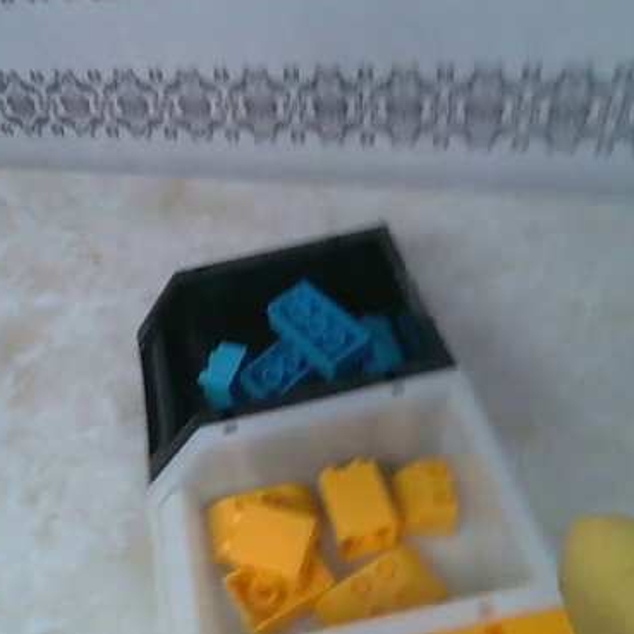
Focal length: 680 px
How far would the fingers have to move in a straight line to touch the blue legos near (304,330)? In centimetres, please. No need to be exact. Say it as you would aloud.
Thirty-four centimetres
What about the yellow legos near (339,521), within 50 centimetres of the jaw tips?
Yes
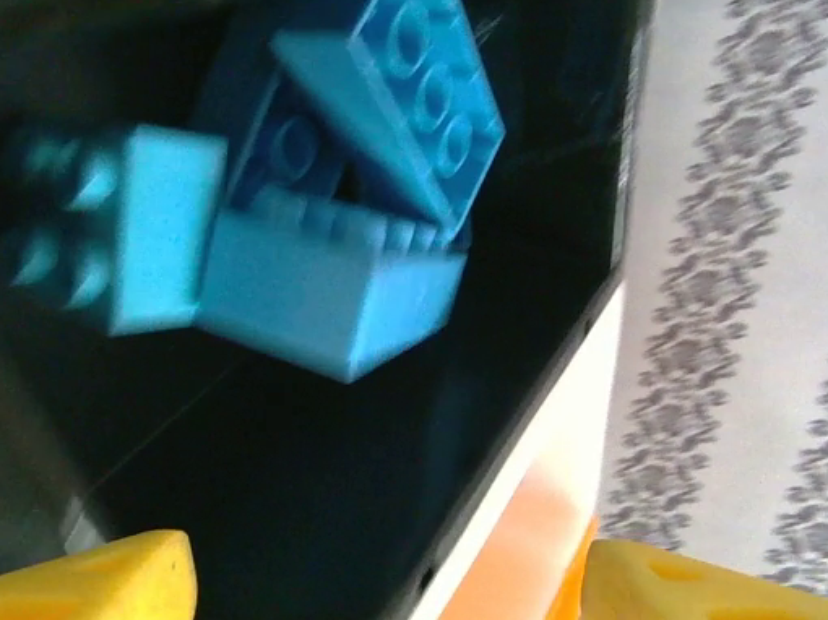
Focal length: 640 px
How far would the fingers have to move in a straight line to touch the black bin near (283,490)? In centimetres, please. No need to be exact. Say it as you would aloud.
Five centimetres
